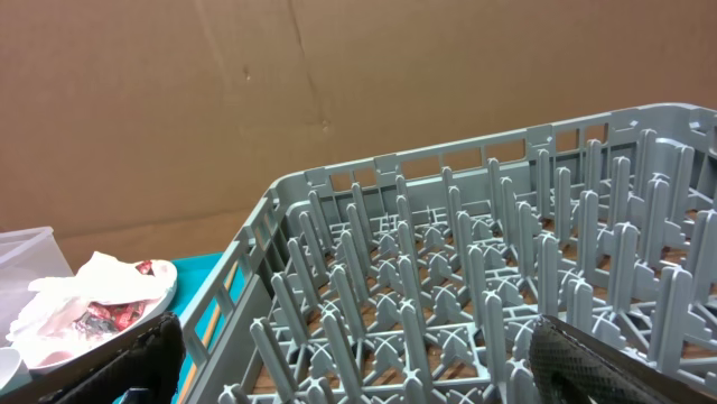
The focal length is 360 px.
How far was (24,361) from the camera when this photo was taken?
0.366 meters

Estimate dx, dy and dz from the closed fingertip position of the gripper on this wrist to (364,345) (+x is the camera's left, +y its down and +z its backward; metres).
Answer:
(-0.009, 0.093, -0.225)

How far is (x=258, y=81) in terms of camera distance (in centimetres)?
59.3

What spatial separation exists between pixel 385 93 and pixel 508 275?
345 millimetres

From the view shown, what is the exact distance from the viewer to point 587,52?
52.3 centimetres

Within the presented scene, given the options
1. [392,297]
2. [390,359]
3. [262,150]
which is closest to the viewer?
[390,359]

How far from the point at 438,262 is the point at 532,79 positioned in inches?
13.82

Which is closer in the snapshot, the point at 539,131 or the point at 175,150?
the point at 539,131

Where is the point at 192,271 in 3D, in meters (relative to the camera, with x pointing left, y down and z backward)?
(0.235, 0.102, -0.523)

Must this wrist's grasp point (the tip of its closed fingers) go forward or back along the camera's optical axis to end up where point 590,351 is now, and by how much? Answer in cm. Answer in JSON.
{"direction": "back", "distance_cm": 2.3}

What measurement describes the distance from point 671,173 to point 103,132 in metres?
0.866

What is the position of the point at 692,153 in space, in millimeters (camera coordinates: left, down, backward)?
(-338, -47, -361)

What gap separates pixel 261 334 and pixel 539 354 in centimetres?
20.9

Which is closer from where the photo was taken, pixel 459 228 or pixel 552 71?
pixel 459 228

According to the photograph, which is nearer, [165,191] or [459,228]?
[459,228]

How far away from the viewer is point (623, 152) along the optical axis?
43.2cm

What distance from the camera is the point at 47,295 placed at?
1.294 feet

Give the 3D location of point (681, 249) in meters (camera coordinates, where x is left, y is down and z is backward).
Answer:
(-0.306, 0.046, -0.338)

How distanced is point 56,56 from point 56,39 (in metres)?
0.028

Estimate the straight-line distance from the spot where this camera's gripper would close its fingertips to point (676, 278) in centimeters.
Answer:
22.7

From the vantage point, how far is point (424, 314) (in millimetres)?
320

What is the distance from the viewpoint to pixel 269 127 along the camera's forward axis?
626 millimetres

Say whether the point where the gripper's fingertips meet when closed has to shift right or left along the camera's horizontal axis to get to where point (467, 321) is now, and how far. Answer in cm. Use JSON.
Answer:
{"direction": "right", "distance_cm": 9.8}

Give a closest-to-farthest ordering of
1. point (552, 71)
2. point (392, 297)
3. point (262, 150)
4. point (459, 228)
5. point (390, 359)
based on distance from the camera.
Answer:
1. point (390, 359)
2. point (392, 297)
3. point (459, 228)
4. point (552, 71)
5. point (262, 150)

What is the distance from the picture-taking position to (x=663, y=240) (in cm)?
34.3

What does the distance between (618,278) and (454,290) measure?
13.1 centimetres

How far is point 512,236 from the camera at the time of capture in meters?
0.384
